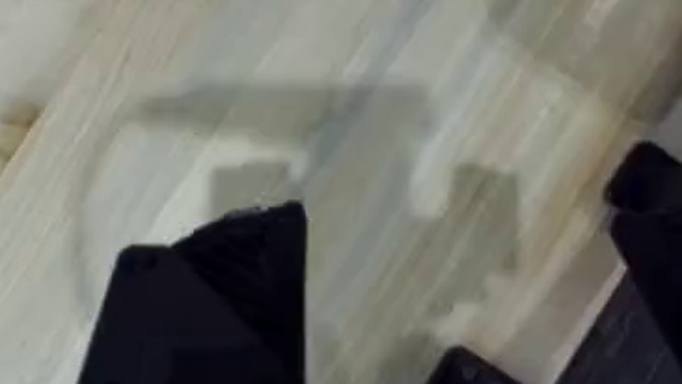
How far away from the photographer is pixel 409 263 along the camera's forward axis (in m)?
0.430

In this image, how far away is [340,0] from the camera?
16.38 inches

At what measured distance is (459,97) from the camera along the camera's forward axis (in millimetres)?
429

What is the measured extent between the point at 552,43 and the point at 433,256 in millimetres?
154

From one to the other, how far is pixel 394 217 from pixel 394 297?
5.0cm

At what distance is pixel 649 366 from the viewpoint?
1244 mm

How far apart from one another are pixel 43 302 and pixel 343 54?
0.775 feet

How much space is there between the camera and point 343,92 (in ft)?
1.375

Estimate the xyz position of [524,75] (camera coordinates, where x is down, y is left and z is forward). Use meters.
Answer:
(-0.074, -0.116, 0.433)

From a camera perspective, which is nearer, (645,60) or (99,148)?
(99,148)

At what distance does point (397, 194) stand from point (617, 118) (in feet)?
0.493

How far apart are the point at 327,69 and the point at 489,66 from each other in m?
0.103

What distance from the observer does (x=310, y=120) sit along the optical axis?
0.417 metres

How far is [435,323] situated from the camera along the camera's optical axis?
434 millimetres

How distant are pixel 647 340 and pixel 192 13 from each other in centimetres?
111.4

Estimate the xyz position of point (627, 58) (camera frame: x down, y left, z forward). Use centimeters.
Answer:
(-8.5, -18.2, 44.1)

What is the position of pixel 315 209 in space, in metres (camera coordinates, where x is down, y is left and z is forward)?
(0.011, 0.016, 0.420)

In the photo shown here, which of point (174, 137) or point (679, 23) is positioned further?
point (679, 23)

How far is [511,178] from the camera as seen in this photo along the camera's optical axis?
435mm

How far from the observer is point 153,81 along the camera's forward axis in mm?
404

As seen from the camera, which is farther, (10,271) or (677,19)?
(677,19)
